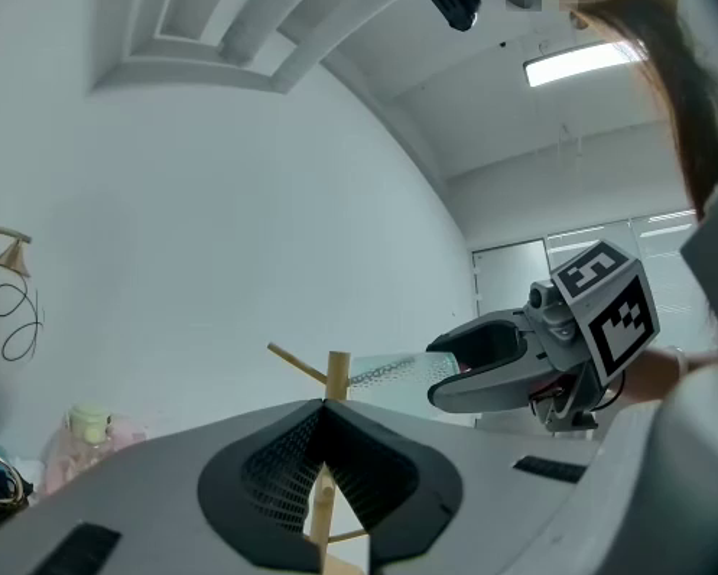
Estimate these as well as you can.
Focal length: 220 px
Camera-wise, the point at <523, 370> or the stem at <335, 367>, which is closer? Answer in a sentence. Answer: Out of the point at <523, 370> and the stem at <335, 367>, closest to the camera is the point at <523, 370>.
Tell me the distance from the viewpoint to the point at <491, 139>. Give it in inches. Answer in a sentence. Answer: Measured from the camera, the point at <491, 139> is 86.2 in away.
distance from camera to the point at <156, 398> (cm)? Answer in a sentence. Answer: Relative to the camera, the point at <156, 398> sits at a depth of 29.5 cm.
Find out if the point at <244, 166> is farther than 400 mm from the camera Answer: yes
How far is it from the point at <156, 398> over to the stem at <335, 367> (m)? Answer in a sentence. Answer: In the real scene, the point at <156, 398> and the stem at <335, 367> are separated by 0.417 m, point to point.
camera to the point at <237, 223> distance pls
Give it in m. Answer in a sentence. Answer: The camera sees the point at <237, 223> at a depth of 0.489 m.
